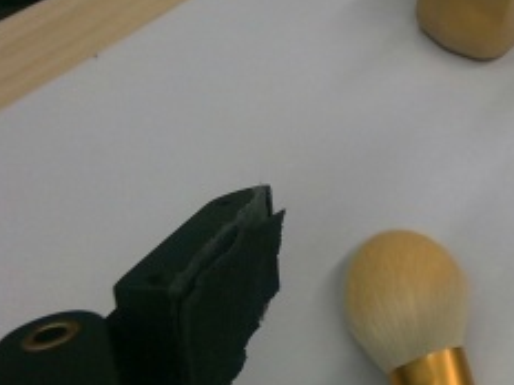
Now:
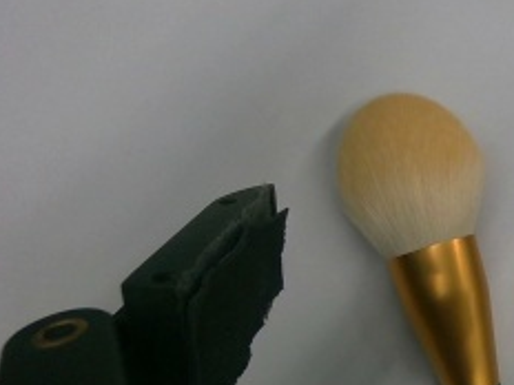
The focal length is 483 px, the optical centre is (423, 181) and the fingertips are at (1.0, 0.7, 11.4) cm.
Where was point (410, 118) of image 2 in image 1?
[405, 247]
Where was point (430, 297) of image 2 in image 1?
out of view
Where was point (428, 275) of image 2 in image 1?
out of view
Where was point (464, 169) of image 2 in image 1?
[450, 288]
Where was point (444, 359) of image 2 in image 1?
out of view
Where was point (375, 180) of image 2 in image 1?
[376, 299]
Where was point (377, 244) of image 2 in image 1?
[378, 359]
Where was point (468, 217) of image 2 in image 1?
[457, 331]
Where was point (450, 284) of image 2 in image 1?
out of view
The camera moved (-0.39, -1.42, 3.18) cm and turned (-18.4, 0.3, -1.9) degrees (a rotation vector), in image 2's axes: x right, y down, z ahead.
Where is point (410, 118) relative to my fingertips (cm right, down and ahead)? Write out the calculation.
In image 1: (405, 247)
Lens distortion: small
With the camera's turn undone = (405, 247) rotated by (18.4, -0.3, 1.9) degrees = (403, 90)
Parallax in y = 90 - 118 = -28 px
Pixels from centre = 90 - 181 = -91 px
Depth = (focal length × move down - pixels from centre × move ahead) / parallax = (483 × (-1.42) - (-91) × 3.18) / (-28) = (-685.86 - (-289.38)) / (-28) = -396.48 / (-28) = 14.2 cm
Right of the camera = (x - centre x) × depth / focal length = (410 - 423) × 14.2 / 483 = -0.4 cm
Down from the camera = (y - centre y) × depth / focal length = (118 - 181) × 14.2 / 483 = -1.9 cm
From the fingertips = (right, down, depth) - fingertips = (-0.4, -1.9, 14.2) - (1.0, 0.7, 11.4) = (-1.4, -2.6, 2.8) cm
Is that point where the fingertips would close? no
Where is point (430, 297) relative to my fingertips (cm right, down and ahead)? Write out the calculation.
In image 1: out of view, so can't triangulate
Depth ≈ 14.4 cm
Right of the camera = (x - centre x) × depth / focal length = (430 - 423) × 14.4 / 483 = 0.2 cm
Down from the camera = (y - centre y) × depth / focal length = (297 - 181) × 14.4 / 483 = 3.5 cm
From the fingertips = (right, down, depth) - fingertips = (0.2, 3.5, 14.4) - (1.0, 0.7, 11.4) = (-0.8, 2.8, 3.0) cm
Is that point where the fingertips would close? no
